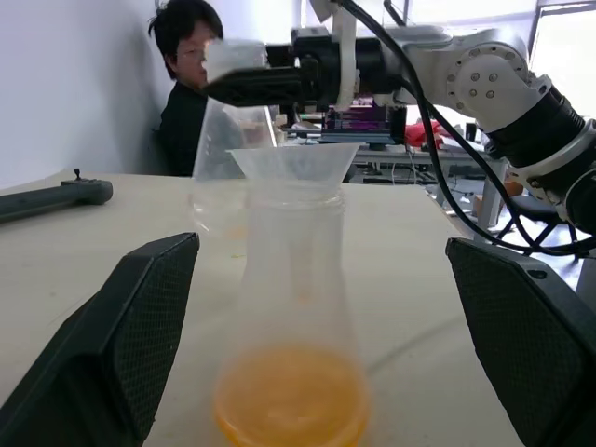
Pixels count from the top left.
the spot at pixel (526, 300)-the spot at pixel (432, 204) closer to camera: The spot at pixel (526, 300).
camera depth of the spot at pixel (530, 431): 67 mm.
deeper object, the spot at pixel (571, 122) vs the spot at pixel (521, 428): The spot at pixel (571, 122).
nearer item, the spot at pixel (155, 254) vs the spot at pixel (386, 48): The spot at pixel (155, 254).
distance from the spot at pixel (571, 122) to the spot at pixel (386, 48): 146 mm.
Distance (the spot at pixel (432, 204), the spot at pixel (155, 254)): 622 mm.
